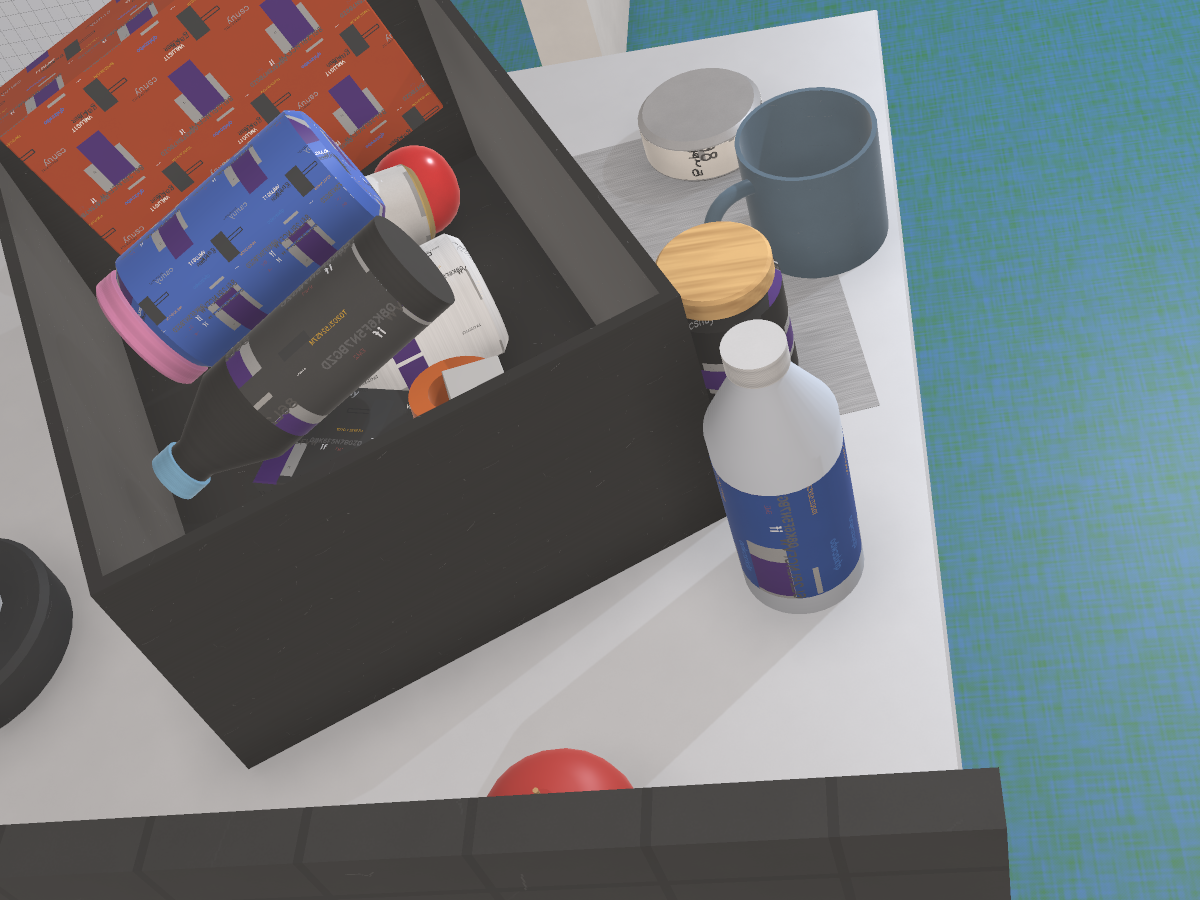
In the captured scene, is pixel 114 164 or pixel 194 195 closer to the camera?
pixel 194 195

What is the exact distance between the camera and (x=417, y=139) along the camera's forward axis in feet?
3.38

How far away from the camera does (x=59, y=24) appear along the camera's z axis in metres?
2.32

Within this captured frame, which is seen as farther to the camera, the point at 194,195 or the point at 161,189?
the point at 161,189

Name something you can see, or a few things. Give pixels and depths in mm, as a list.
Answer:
- mug (819, 206): 858 mm
- jar (237, 247): 773 mm

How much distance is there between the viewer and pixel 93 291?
1.00m

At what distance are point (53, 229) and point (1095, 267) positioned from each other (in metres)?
1.32

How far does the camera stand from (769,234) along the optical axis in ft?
2.93

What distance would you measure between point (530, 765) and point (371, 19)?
0.46m

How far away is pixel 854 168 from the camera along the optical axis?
33.32 inches

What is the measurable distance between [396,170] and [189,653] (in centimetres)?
33.9

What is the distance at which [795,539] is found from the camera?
2.307ft

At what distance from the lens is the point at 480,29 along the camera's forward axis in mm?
2498

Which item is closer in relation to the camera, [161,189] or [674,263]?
[674,263]

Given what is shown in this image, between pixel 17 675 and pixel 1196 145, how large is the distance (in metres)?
1.66

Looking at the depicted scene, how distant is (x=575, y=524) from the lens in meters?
0.76

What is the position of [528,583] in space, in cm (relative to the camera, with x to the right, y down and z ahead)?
(-3.8, 7.1, 77.1)

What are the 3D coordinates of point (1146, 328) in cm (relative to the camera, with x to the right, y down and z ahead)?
(65.9, -14.7, 175.1)
